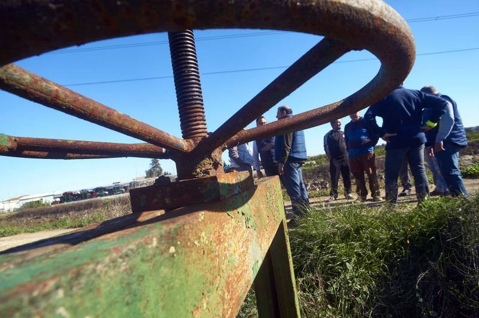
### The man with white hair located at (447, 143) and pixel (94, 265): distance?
I get 17 feet.

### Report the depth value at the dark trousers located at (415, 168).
15 feet, roughly.

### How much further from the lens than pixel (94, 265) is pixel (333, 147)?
Estimated 19 feet.

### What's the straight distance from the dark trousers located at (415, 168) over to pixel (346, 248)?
That's roughly 6 feet.

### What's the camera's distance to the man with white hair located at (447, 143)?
The camera is 17 feet from the man with white hair located at (447, 143).

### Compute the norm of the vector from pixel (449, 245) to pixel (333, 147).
approx 13 feet

